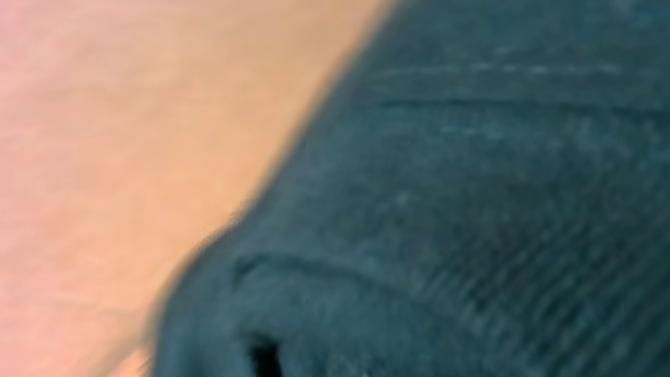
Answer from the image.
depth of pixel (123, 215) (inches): 16.2
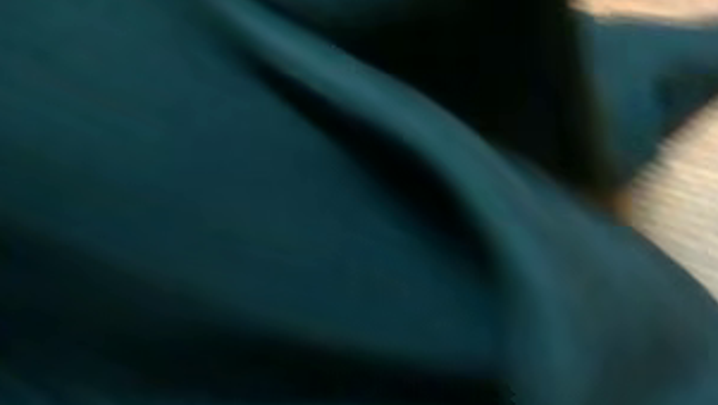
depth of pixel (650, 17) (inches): 14.2
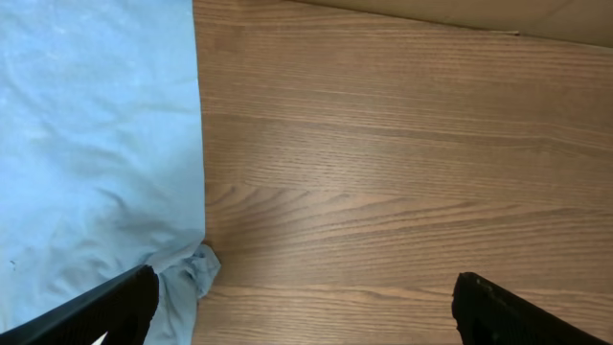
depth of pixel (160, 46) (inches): 15.2
